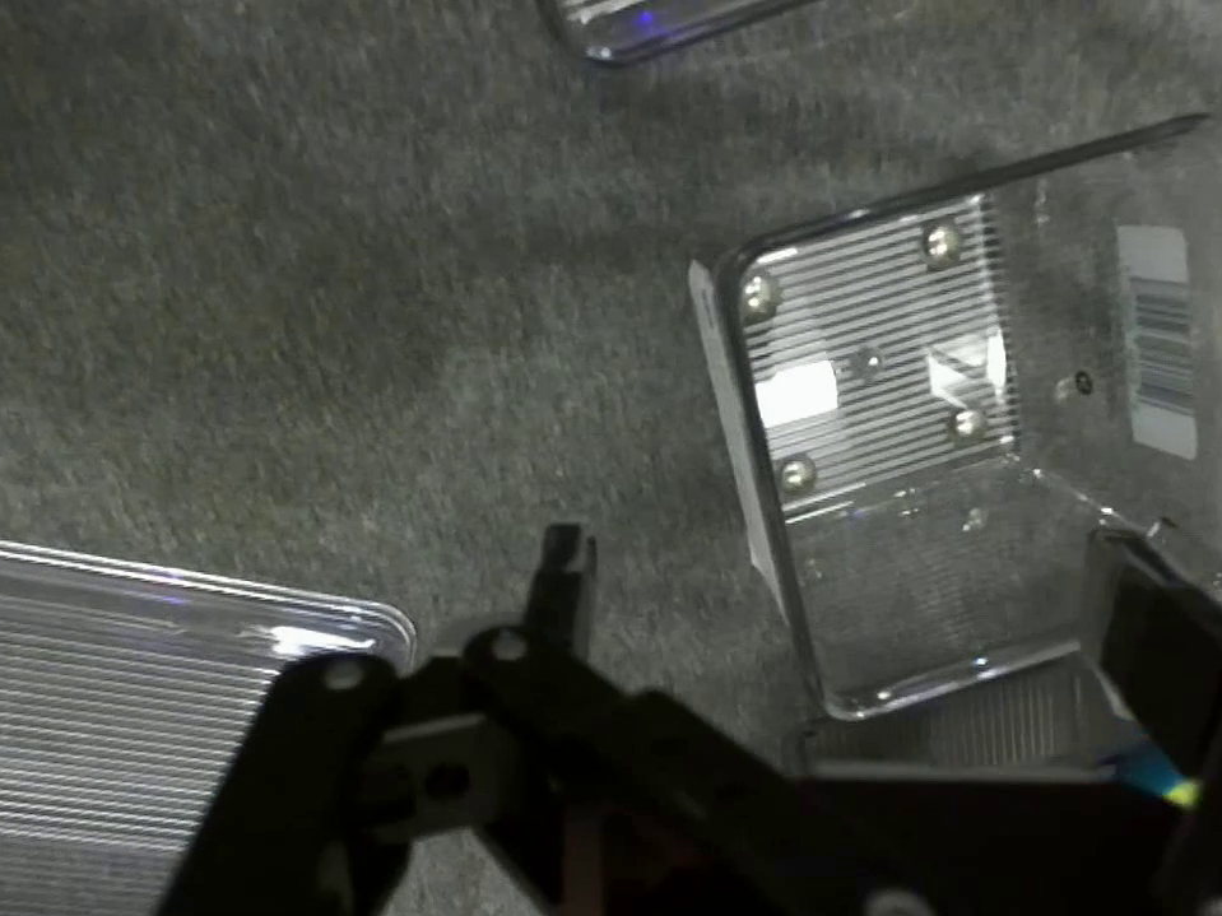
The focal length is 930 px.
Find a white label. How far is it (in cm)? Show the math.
Location: (1157, 307)
Endpoints: (1151, 227), (1166, 452)
Size in pixels = √((1166 − 1151)² + (452 − 227)²) = 225 px
Physical size ≈ 6.8 cm
Depth = focal length × physical size ÷ size in pixels = 930 × 6.8 ÷ 225 = 28.1 cm
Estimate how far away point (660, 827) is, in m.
0.083
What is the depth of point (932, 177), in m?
0.245
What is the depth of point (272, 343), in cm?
22.9
